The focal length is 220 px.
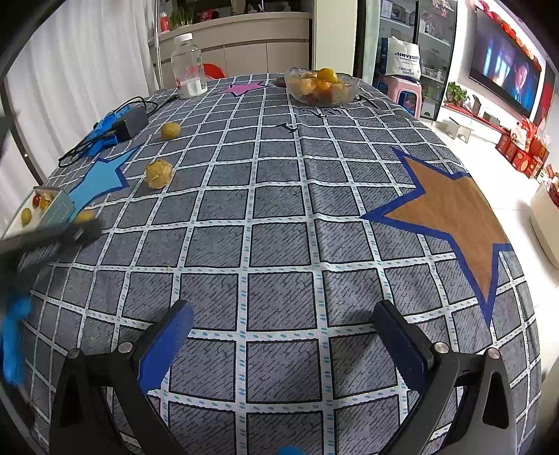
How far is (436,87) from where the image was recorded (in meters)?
1.27

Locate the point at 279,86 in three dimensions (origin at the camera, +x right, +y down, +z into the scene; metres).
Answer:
(-0.005, -0.316, 0.366)

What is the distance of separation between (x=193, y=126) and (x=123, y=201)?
154 mm

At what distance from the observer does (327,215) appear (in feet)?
0.49

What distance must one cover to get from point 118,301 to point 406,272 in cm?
19.5

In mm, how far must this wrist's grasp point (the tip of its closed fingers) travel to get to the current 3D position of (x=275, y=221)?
53

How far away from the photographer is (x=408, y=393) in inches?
3.11

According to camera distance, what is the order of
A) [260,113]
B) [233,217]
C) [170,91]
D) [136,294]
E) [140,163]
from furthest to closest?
[170,91]
[260,113]
[140,163]
[233,217]
[136,294]

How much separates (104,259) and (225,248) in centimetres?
10.9

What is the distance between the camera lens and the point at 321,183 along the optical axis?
0.565 ft

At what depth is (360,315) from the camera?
4.29 inches

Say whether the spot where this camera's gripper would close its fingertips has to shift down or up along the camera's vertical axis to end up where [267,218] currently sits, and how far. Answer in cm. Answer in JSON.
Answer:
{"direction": "up", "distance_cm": 5.1}

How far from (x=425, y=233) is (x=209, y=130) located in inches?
10.60

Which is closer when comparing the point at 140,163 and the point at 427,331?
the point at 427,331

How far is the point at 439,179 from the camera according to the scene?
174 mm

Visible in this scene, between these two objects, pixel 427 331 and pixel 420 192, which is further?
pixel 420 192

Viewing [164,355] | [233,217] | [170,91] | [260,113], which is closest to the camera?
[164,355]

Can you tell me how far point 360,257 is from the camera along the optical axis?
0.13 metres

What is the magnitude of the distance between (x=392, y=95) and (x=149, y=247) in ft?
5.64

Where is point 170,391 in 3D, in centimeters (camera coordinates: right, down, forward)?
(-6.0, 8.2, 8.3)

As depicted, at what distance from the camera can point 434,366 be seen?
0.05m

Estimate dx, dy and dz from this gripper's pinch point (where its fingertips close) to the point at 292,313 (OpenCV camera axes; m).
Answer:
(0.005, 0.003, -0.017)

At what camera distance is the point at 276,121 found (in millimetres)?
249

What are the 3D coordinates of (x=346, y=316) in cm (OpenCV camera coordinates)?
(3.6, 4.2, 10.9)

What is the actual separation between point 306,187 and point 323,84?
22.0cm

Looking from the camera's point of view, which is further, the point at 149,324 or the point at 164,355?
the point at 149,324

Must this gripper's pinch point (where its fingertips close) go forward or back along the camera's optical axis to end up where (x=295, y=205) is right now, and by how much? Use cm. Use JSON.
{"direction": "forward", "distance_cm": 2.8}
